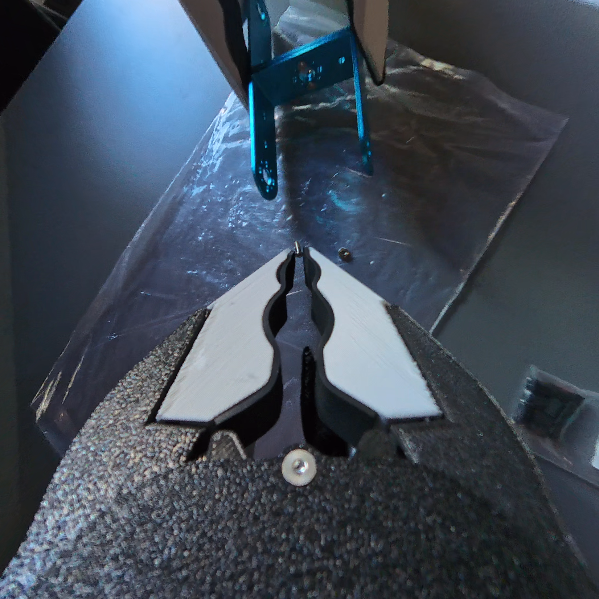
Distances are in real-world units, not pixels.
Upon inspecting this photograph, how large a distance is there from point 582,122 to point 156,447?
0.23 meters

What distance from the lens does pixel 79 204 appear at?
0.616 ft

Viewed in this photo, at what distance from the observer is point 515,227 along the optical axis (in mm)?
151

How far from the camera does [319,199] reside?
0.17m

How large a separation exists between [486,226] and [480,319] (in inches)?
1.94

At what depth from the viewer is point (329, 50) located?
0.437 ft

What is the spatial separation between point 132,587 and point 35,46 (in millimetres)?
452

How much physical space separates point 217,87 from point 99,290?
14.8 cm

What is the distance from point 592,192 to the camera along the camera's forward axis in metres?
0.15

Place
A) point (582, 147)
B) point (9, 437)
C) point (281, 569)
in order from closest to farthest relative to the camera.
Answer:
1. point (281, 569)
2. point (582, 147)
3. point (9, 437)

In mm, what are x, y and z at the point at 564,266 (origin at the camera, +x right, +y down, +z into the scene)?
(135, -18, 147)

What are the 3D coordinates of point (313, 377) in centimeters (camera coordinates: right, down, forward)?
(0.8, 4.2, 16.3)

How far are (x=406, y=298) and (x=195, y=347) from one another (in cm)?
11.6

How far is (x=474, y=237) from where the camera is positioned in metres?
0.15

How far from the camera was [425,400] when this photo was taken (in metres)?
0.07

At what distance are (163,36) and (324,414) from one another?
0.25m

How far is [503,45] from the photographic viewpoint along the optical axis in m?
0.15

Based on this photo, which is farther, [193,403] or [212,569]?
[193,403]

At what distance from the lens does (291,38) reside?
17.1cm

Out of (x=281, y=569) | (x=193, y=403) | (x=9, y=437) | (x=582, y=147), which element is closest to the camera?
(x=281, y=569)

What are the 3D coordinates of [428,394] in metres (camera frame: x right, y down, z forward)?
(0.030, 0.022, 0.069)

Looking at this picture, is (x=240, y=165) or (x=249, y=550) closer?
(x=249, y=550)

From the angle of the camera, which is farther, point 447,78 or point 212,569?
point 447,78
